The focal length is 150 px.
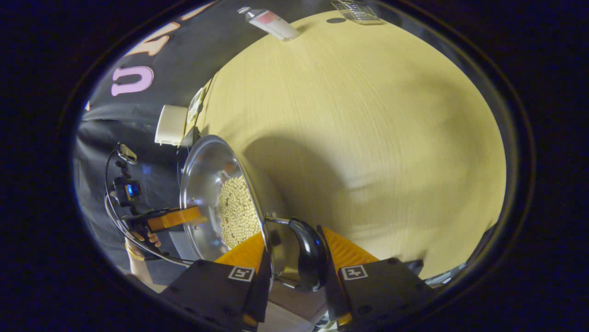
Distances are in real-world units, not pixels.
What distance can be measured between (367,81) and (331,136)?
3.62 inches

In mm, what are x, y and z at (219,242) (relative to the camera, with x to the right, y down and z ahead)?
(-158, 172, 244)

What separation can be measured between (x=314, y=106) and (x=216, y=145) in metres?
0.148

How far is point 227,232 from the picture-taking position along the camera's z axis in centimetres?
24.0

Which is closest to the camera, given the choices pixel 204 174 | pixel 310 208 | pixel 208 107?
pixel 310 208

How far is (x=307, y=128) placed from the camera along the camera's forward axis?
6.75 inches

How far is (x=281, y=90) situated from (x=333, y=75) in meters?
0.084

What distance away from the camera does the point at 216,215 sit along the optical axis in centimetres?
25.9

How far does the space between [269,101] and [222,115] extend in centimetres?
16.2

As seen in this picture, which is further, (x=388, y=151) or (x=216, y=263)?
(x=388, y=151)

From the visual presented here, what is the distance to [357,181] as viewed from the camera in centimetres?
14.0

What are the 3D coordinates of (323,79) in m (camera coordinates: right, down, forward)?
(0.037, -0.134, 0.158)

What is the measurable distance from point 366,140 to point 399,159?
41 mm

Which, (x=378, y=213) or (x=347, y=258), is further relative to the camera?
(x=378, y=213)

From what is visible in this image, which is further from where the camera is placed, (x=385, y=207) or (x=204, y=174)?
(x=204, y=174)

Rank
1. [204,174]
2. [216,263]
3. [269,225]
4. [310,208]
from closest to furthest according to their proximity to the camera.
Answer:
[216,263] < [269,225] < [310,208] < [204,174]

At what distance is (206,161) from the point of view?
22.3 centimetres

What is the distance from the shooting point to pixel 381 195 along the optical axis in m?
0.125

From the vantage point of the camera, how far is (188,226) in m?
0.233

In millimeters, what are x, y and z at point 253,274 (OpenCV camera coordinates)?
(-22, 63, 57)

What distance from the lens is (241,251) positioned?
0.088m

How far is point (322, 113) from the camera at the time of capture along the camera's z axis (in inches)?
6.27

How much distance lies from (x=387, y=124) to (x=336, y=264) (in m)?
0.145
